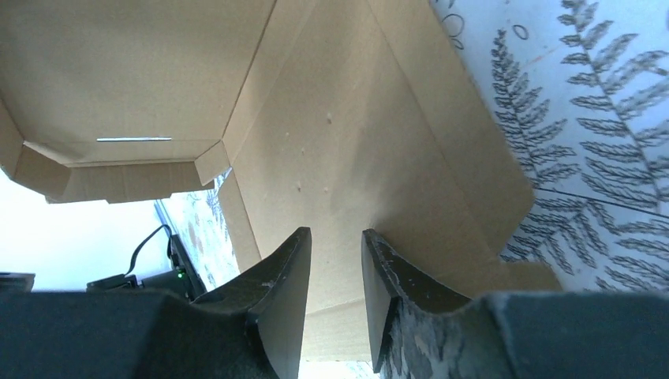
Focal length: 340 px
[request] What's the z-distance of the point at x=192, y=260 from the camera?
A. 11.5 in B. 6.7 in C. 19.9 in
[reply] C. 19.9 in
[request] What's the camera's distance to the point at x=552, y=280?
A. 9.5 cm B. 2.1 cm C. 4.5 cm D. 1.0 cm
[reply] A. 9.5 cm
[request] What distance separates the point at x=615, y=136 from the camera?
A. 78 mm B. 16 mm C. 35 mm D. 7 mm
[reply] A. 78 mm
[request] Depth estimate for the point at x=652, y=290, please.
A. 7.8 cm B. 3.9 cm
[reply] A. 7.8 cm
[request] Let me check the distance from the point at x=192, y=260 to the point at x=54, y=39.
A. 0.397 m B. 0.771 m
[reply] A. 0.397 m
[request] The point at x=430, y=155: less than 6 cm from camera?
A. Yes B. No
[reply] B. No
